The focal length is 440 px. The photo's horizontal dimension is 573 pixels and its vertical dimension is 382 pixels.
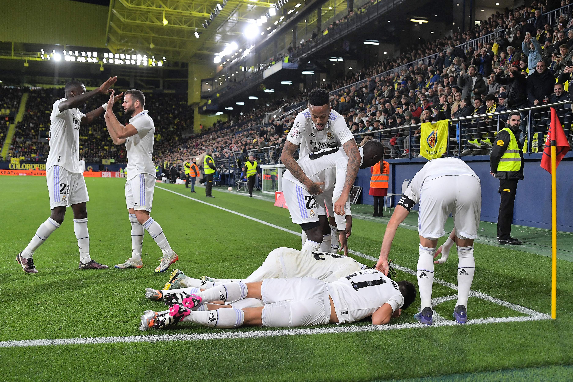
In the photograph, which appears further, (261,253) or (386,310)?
(261,253)

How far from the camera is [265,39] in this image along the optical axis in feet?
150

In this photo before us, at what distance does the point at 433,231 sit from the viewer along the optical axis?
3.58 meters

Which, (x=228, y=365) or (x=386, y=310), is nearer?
(x=228, y=365)

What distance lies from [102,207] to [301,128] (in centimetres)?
1159

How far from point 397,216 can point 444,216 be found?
1.24 ft

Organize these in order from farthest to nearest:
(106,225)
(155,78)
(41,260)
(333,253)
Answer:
1. (155,78)
2. (106,225)
3. (41,260)
4. (333,253)

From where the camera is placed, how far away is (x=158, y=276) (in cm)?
523

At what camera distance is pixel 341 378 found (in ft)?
8.65

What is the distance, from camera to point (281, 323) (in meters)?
3.36

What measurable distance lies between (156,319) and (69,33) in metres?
59.6

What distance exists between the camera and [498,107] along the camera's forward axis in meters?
12.0

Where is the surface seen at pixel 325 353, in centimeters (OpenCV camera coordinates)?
(27, 111, 299)

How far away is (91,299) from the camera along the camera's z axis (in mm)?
4227

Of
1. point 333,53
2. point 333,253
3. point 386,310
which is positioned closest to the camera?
point 386,310

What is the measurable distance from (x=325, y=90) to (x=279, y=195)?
9908 mm

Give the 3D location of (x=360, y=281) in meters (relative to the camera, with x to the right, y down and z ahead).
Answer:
(0.59, 0.73, 3.50)

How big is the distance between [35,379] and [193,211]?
11.2m

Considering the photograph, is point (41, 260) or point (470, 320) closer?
point (470, 320)

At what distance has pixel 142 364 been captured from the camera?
2.76m

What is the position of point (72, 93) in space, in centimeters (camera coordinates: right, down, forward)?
(-256, -116, 523)

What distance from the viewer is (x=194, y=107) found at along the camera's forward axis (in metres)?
62.5

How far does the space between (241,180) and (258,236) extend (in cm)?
1811
